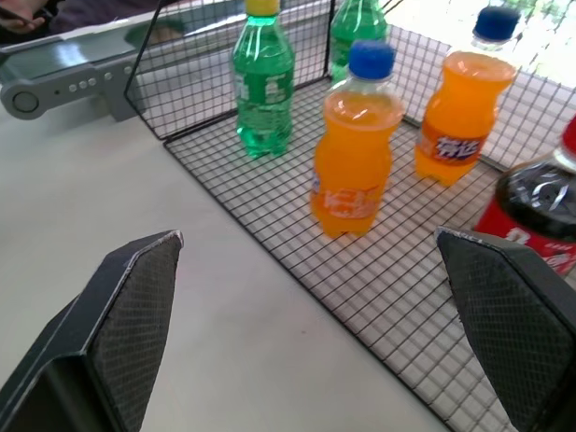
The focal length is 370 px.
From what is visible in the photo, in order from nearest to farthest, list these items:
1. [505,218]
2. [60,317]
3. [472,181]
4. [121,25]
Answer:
[60,317] < [505,218] < [472,181] < [121,25]

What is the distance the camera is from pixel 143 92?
458 millimetres

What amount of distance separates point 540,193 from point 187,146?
0.34 m

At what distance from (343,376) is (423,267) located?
0.395 feet

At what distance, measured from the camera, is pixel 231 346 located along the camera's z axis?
26.0 cm

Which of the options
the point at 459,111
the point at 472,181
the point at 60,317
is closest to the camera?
the point at 60,317

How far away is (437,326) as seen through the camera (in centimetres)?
27.6

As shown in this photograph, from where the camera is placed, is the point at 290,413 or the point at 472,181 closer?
the point at 290,413

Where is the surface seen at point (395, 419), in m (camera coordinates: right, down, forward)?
(0.067, 0.128, 0.230)

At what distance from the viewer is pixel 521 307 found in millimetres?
69

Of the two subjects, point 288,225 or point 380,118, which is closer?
point 380,118

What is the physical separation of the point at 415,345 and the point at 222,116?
0.34 meters

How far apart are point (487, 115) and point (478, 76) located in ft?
0.14

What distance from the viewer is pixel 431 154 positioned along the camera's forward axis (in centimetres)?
36.2

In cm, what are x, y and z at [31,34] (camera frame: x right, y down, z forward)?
(-59.4, -42.2, 83.0)

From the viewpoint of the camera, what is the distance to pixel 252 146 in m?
0.40

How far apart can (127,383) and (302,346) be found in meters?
0.21

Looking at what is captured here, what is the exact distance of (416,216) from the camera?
0.35 meters

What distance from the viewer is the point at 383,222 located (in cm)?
34.7

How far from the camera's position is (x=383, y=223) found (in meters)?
0.35

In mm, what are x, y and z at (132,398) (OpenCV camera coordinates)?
(-29, 34, 67)

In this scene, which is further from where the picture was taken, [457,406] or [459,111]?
[459,111]

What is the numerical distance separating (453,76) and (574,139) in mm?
135
